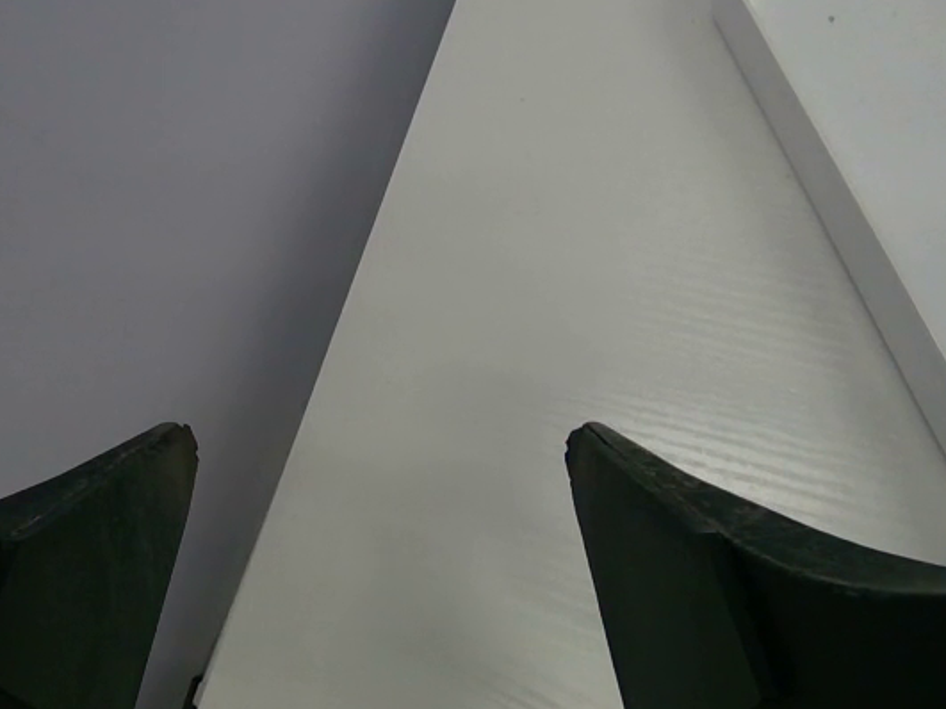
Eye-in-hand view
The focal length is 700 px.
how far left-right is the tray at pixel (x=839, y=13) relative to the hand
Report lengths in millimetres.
right by 156mm
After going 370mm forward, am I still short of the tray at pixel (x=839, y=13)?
no
